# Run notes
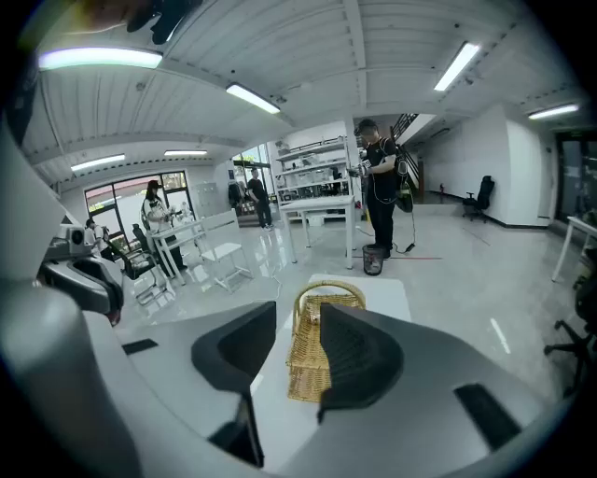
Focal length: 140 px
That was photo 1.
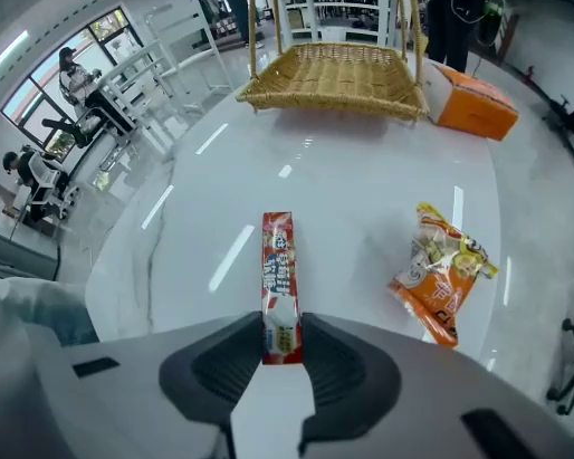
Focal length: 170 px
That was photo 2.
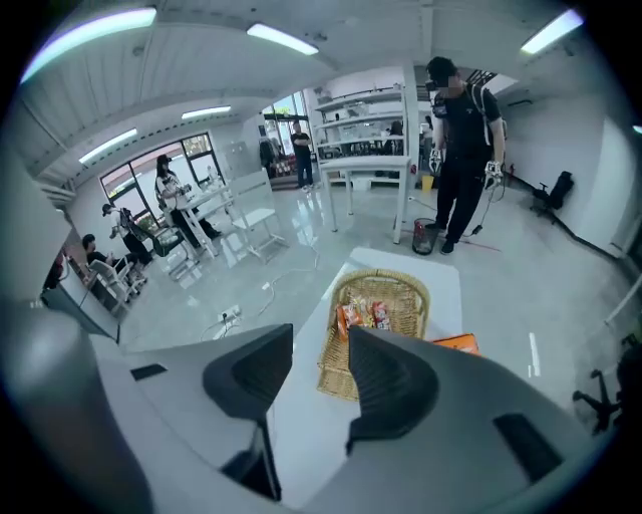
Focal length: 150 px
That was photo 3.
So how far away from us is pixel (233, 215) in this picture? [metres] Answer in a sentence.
Pixel (233, 215) appears at a camera distance of 2.47 meters.
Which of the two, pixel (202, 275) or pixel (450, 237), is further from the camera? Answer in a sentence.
Of pixel (202, 275) and pixel (450, 237), the camera is farther from pixel (202, 275).
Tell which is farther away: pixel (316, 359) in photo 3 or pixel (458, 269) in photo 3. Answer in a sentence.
Depth comparison of pixel (316, 359) in photo 3 and pixel (458, 269) in photo 3: the farther is pixel (458, 269) in photo 3.
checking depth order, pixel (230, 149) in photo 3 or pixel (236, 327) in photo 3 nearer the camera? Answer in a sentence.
In the comparison between pixel (230, 149) in photo 3 and pixel (236, 327) in photo 3, the closer to the camera is pixel (236, 327) in photo 3.
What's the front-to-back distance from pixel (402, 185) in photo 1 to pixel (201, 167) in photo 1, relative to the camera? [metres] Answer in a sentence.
Taking pixel (402, 185) in photo 1 as the reference, pixel (201, 167) in photo 1 is farther away by 3.13 meters.
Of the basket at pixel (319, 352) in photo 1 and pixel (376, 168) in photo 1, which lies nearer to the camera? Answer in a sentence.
In the depth comparison of the basket at pixel (319, 352) in photo 1 and pixel (376, 168) in photo 1, the closer one is the basket at pixel (319, 352) in photo 1.
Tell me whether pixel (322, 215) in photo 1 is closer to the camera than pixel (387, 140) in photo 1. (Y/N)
N
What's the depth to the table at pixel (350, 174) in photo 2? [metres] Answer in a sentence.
The table at pixel (350, 174) in photo 2 appears at a camera distance of 0.17 meters.
